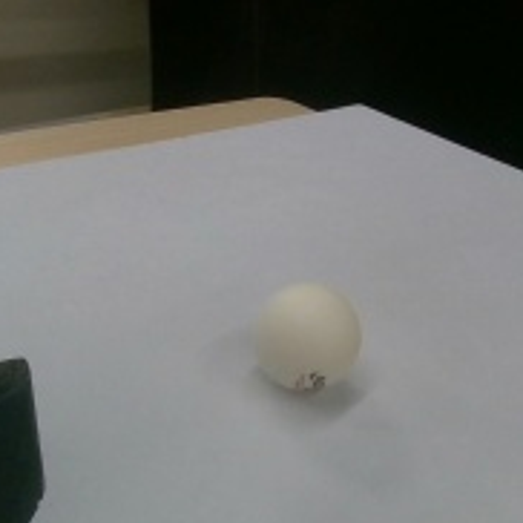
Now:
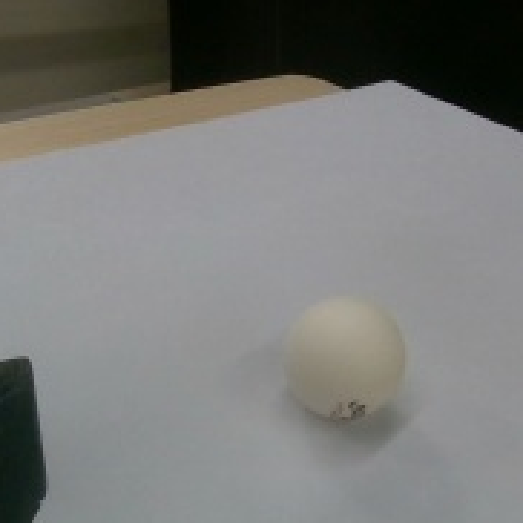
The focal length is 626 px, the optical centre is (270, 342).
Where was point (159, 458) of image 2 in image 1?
[139, 426]
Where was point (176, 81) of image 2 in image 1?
[156, 102]
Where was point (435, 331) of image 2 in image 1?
[393, 323]
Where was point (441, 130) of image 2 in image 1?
[406, 148]
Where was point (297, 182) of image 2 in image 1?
[270, 191]
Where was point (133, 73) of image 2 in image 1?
[115, 96]
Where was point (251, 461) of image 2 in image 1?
[222, 429]
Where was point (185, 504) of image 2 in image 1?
[162, 465]
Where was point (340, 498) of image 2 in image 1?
[303, 461]
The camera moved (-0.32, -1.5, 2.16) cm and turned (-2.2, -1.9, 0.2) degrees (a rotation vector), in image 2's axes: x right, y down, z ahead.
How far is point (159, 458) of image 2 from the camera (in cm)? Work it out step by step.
In image 1: (139, 426)
Lens distortion: small
With the camera's turn undone = (139, 426) rotated by (2.2, 1.9, -0.2) degrees = (161, 402)
Parallax in y = 402 - 458 = -56 px
Pixels from centre = 402 - 342 = 60 px
Depth = (focal length * move down - pixels from centre * move ahead) / parallax = (626 * (-1.5) - 60 * 2.16) / (-56) = (-939 - 129.6) / (-56) = -1068.6 / (-56) = 19.1 cm
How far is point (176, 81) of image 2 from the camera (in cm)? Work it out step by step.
In image 1: (156, 102)
Lens distortion: small
With the camera's turn undone = (156, 102) rotated by (2.2, 1.9, -0.2) degrees = (175, 76)
Parallax in y = 76 - 81 = -5 px, too small to triangulate
Depth ~ 137.4 cm
